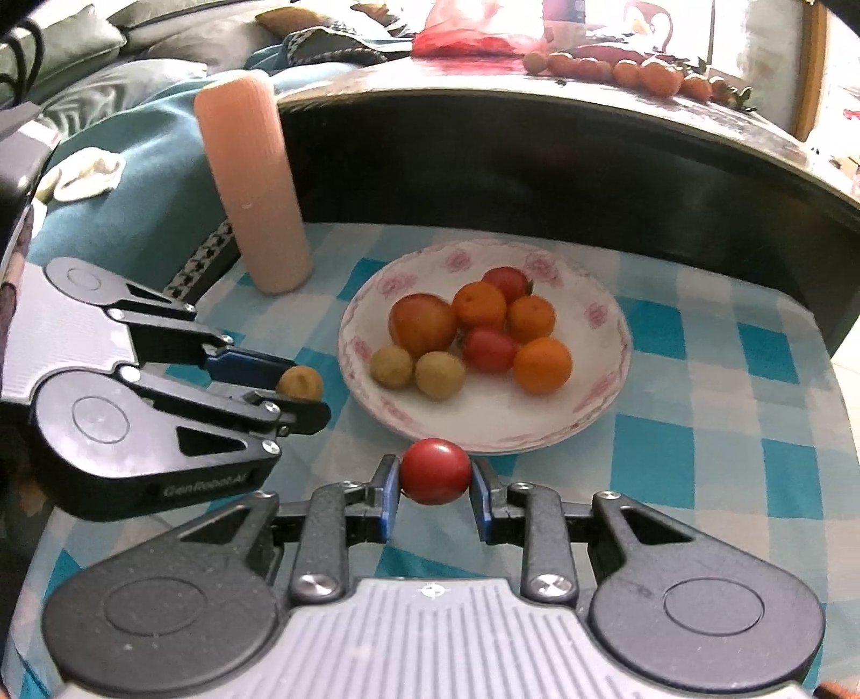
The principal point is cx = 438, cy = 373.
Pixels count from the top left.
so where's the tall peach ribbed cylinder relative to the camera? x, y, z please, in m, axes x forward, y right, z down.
0.237, -0.121, -0.132
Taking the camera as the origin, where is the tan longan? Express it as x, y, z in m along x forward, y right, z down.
0.178, -0.061, 0.004
